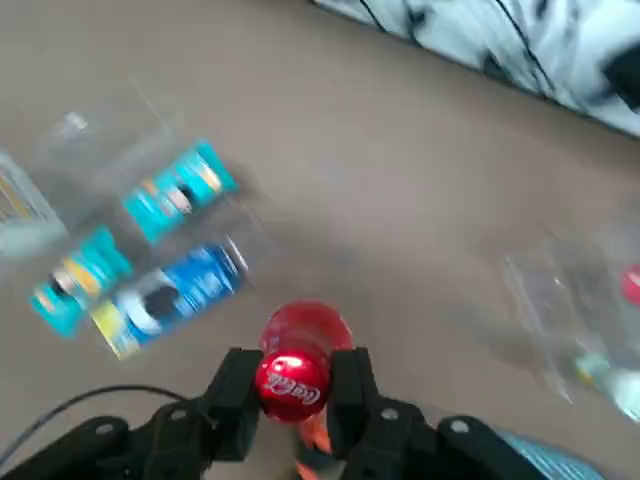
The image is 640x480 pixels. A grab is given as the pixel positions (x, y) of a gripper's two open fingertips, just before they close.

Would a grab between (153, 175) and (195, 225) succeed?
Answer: Yes

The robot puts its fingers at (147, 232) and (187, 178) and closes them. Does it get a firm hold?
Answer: No

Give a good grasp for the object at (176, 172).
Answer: [[167, 166], [193, 227]]

